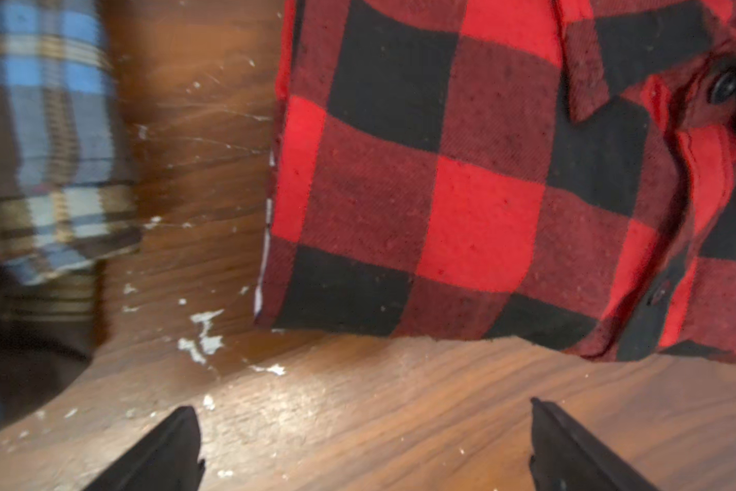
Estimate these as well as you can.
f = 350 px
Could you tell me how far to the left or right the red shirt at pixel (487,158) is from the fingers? Just about 5.2 centimetres right.
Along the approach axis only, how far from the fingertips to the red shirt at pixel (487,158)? 6.0 centimetres from the fingertips.
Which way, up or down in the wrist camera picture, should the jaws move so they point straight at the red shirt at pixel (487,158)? Move up in the image.
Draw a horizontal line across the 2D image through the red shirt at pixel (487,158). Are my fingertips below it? Yes.
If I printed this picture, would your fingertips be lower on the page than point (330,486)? No.
